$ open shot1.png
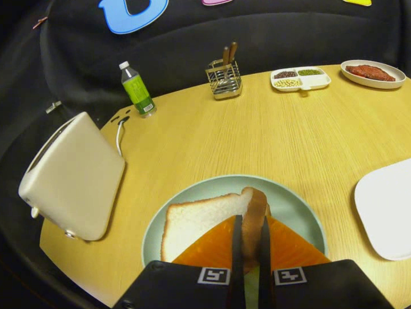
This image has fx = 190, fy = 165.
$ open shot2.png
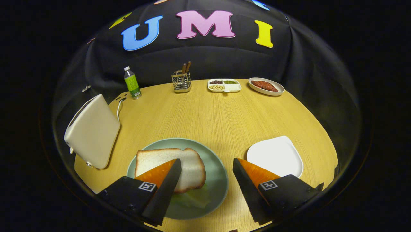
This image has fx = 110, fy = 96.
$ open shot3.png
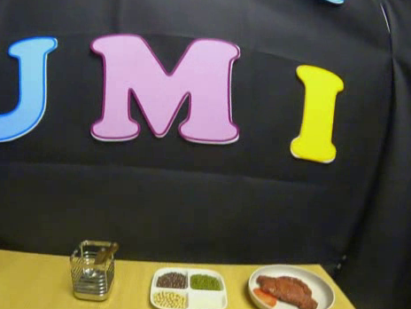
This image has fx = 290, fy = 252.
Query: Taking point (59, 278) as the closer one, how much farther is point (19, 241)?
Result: 0.11 metres, approximately.
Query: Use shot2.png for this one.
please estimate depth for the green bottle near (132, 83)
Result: That's 0.42 metres.
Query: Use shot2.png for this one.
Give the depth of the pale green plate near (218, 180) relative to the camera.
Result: 0.16 metres, roughly.
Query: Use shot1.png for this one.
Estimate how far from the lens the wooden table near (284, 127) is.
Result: It's roughly 0.32 metres from the lens.
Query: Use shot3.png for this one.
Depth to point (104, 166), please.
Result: I'd say 0.66 metres.
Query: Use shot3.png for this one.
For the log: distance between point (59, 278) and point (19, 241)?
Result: Roughly 0.22 metres in a straight line.
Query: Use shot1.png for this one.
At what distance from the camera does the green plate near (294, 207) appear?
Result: Maybe 0.19 metres.
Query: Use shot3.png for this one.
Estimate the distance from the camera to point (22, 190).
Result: Approximately 0.63 metres.
